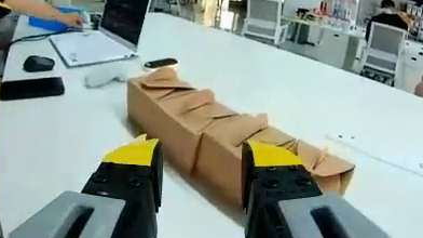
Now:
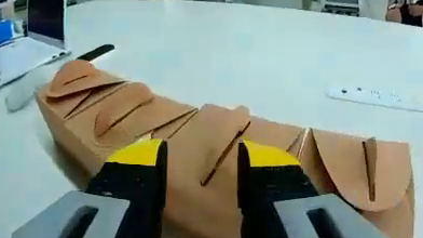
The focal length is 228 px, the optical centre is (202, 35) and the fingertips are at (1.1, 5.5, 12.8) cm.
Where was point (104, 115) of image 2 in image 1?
[186, 103]
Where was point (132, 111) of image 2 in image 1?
[202, 105]
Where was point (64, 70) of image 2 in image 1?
[159, 71]
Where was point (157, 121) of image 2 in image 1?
[215, 114]
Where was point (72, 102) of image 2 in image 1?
[161, 92]
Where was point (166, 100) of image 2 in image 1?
[221, 105]
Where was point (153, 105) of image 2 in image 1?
[213, 105]
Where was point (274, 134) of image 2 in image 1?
[273, 137]
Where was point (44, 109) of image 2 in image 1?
[134, 92]
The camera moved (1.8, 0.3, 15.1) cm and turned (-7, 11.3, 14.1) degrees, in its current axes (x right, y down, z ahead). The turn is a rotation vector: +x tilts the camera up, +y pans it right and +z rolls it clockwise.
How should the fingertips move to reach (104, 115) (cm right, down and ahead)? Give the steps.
Same point in image 1: (186, 103)
Lens distortion: too large to triangulate
Estimated depth ≈ 17.5 cm
Right of the camera ≈ -8.5 cm
Down from the camera ≈ 6.8 cm
From the fingertips = (right, down, depth) − fingertips = (-8.5, 6.8, 17.5) − (1.1, 5.5, 12.8) = (-9.6, 1.3, 4.7) cm
Would closing now pinch that exact spot? no
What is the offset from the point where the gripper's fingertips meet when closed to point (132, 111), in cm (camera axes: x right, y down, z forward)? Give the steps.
Same point in image 1: (202, 105)
Lens distortion: too large to triangulate
Estimated depth ≈ 18.6 cm
Right of the camera ≈ -6.2 cm
Down from the camera ≈ 6.7 cm
From the fingertips = (right, down, depth) − fingertips = (-6.2, 6.7, 18.6) − (1.1, 5.5, 12.8) = (-7.3, 1.2, 5.8) cm
Would closing now pinch that exact spot? no
